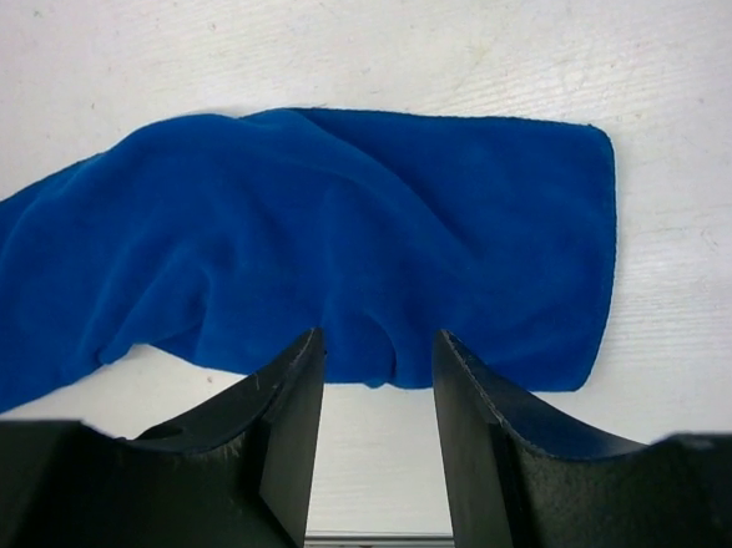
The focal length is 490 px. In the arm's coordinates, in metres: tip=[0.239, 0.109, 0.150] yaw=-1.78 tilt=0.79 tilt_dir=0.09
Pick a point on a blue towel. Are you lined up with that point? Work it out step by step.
Blue towel: at (215, 237)
Where the gripper would land if lowered straight down: (447, 284)
Offset right in the picture ≈ -0.144 m
Offset up in the picture ≈ 0.027 m
Picture right, in the arm's axes = (cos(yaw), sin(yaw)) = (cos(-1.78), sin(-1.78)) = (-0.208, -0.978)
Picture up, in the arm's axes = (-sin(yaw), cos(yaw)) = (0.978, -0.208)
Move = offset right · picture right + offset up · picture up = -0.144 · (-0.208, -0.978) + 0.027 · (0.978, -0.208) = (0.056, 0.135) m
Target = tip + move = (0.239, 0.109) + (0.056, 0.135) = (0.295, 0.244) m
Length of the move = √(0.056² + 0.135²) = 0.146 m
Lined up (within 0.02 m)? 0.146 ≥ 0.02, so no
